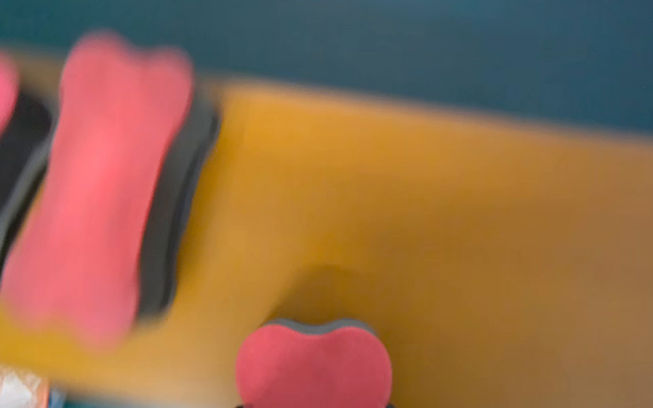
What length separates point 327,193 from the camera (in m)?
0.108

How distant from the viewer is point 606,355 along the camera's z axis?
102mm

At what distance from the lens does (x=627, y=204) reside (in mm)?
110

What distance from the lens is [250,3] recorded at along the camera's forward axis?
28.1 centimetres

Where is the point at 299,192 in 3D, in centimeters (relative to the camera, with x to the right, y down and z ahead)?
(-0.9, -0.3, 10.8)

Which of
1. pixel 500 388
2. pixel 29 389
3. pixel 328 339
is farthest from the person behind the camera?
pixel 29 389

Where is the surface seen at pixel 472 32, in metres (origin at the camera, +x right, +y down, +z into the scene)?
(0.108, -0.119, 0.281)

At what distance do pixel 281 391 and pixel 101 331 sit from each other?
0.153 ft

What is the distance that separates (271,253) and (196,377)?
0.042 metres

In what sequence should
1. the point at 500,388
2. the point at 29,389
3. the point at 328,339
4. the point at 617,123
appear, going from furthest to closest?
the point at 617,123, the point at 29,389, the point at 500,388, the point at 328,339

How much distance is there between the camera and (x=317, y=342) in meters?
0.078

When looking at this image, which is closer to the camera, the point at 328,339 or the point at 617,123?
the point at 328,339

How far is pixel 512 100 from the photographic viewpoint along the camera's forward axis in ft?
0.893

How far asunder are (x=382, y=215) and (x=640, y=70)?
28.7 centimetres

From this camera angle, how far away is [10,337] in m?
0.096

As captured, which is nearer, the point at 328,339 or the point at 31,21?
the point at 328,339

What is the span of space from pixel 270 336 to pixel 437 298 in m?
0.052

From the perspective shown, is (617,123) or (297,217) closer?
(297,217)

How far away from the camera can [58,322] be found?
7.8 cm

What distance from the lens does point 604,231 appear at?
0.355 feet

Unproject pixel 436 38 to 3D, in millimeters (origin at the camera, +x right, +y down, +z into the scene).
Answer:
(81, -115, 280)

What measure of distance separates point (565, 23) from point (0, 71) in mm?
343

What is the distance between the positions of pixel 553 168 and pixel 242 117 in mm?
97
